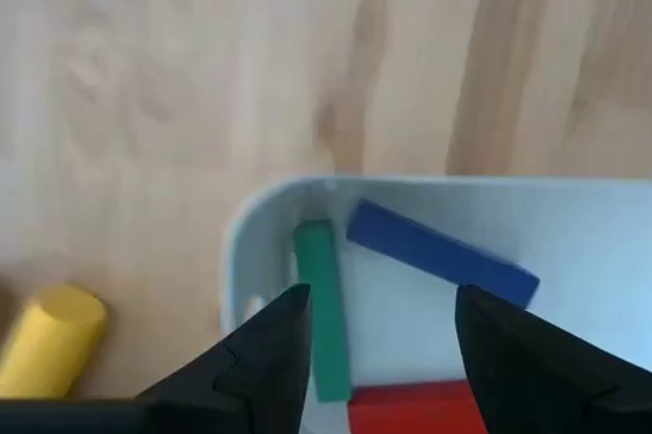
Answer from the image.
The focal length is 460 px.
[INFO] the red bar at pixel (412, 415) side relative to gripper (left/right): right
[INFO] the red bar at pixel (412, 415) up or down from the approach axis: down
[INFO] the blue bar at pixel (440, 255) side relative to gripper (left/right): right
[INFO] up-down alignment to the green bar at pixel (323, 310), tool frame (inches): down 1.7
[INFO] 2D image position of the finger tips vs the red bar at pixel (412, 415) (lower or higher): higher
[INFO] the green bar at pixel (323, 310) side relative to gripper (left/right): left
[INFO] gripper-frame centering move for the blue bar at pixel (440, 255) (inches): right 1.3 / down 0.8
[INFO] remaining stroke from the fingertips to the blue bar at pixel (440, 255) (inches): 3.3
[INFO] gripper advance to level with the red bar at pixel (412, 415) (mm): 61
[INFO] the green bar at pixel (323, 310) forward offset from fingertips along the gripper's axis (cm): 7.5
